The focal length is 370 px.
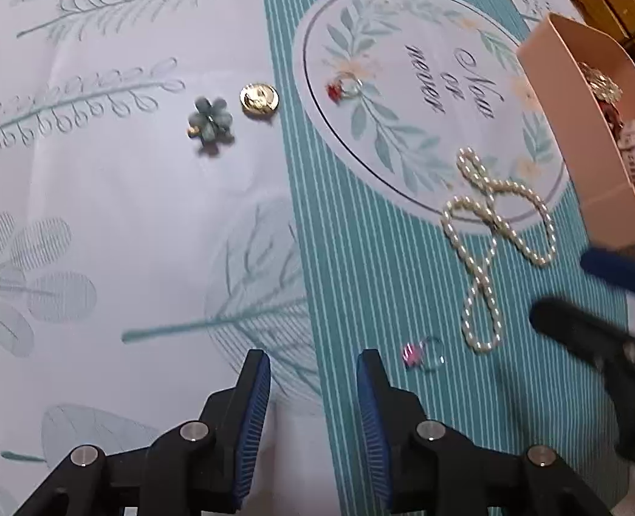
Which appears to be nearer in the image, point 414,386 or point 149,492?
point 149,492

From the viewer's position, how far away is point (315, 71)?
192mm

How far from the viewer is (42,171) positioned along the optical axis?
0.503 feet

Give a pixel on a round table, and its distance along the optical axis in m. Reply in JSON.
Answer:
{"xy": [93, 240], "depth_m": 0.153}

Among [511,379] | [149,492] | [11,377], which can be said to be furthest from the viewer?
[511,379]

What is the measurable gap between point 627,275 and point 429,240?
106 mm

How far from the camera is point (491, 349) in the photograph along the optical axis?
6.95 inches

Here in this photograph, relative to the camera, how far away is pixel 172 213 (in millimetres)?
163

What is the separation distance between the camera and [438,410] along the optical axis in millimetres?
166

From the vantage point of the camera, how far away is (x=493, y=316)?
181mm

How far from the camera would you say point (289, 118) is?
0.599ft

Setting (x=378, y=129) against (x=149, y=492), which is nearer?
(x=149, y=492)

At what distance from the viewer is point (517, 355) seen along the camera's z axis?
0.179 metres

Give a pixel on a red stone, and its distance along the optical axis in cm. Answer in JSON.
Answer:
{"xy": [346, 87], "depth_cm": 19.3}

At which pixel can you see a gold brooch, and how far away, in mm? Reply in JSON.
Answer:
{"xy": [260, 98], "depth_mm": 178}

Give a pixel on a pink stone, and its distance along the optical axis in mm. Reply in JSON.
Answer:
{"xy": [425, 353], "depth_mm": 170}

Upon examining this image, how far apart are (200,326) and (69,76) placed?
0.551 feet

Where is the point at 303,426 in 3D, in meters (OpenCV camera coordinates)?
(-0.006, 0.075, 0.154)

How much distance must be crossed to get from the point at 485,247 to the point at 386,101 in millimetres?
98

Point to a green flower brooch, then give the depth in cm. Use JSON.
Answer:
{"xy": [210, 120], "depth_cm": 16.3}

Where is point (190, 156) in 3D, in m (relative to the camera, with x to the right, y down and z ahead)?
(-0.062, -0.049, 0.169)

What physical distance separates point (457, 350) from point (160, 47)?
0.766 ft

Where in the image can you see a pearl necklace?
[488, 231]
